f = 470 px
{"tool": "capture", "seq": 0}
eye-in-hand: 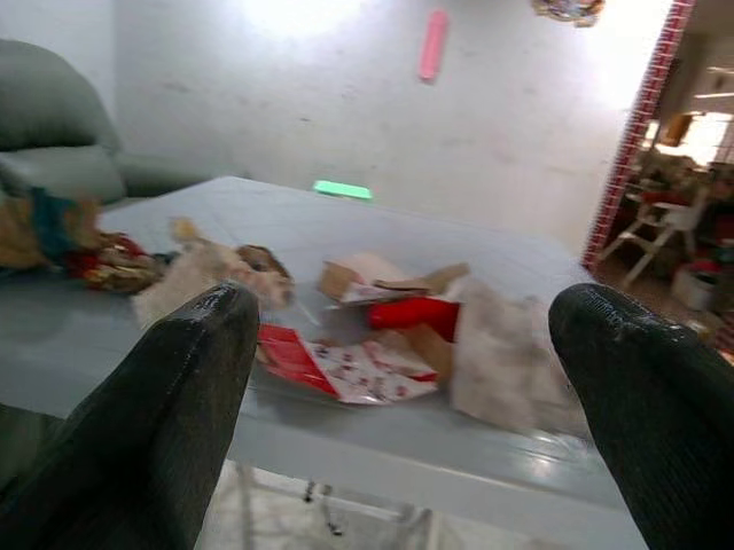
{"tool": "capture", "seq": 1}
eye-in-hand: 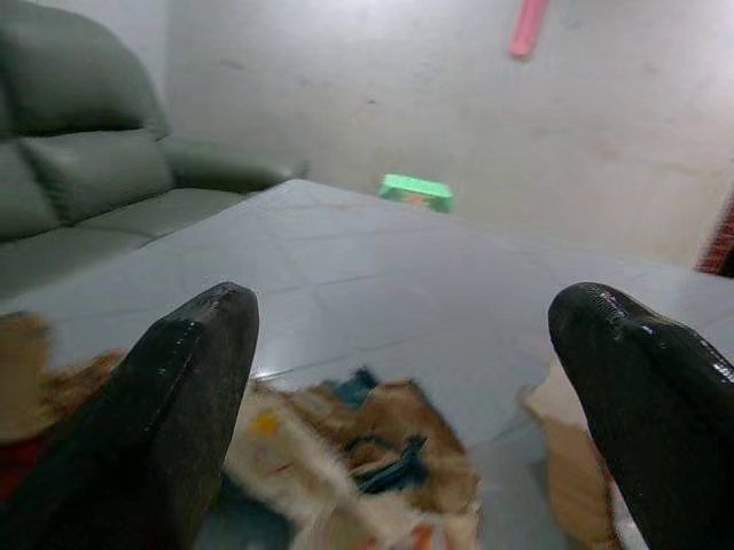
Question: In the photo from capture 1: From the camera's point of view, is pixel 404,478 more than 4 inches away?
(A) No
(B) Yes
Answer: (B)

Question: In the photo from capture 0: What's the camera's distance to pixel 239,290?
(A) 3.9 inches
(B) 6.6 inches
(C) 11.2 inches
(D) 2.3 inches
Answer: (A)

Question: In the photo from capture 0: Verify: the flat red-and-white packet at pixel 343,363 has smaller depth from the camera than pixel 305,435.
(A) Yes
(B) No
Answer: (B)

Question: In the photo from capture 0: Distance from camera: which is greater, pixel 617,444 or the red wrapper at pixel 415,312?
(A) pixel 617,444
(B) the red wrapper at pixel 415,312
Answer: (B)

